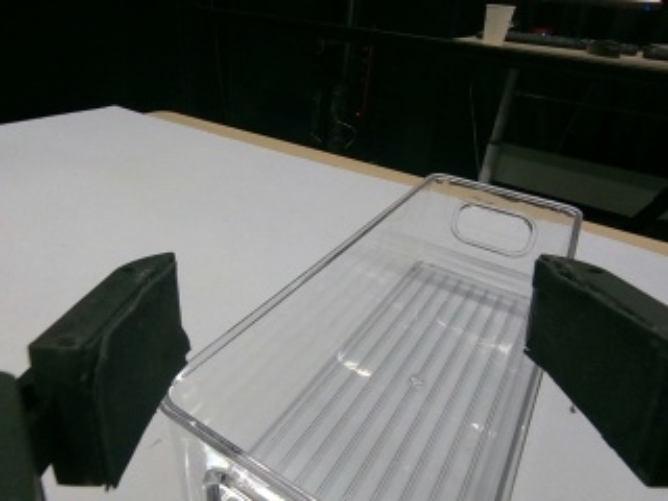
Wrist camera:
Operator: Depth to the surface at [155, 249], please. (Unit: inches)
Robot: 13.6
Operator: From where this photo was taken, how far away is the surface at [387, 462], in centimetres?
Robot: 20.5
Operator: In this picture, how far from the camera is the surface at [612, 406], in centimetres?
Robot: 7.6
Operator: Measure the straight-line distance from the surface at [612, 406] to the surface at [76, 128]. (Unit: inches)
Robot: 25.8
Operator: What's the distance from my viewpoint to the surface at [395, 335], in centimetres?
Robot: 28.1
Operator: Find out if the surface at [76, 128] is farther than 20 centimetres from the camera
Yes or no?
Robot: Yes
